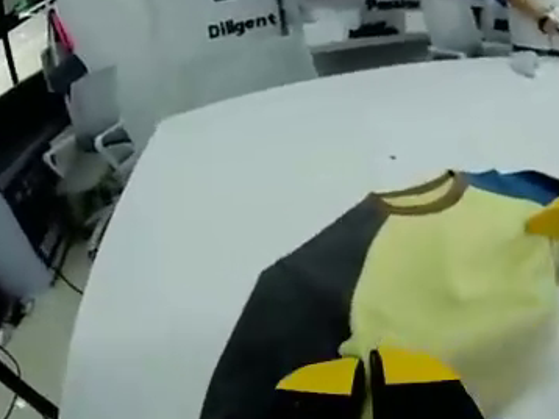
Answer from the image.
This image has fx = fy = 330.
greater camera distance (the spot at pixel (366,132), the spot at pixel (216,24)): spot at pixel (216,24)
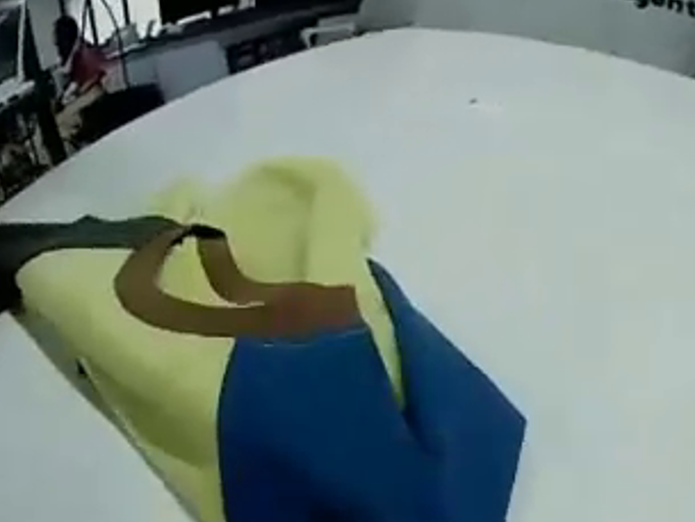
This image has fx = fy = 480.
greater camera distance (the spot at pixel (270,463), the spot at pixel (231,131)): spot at pixel (231,131)
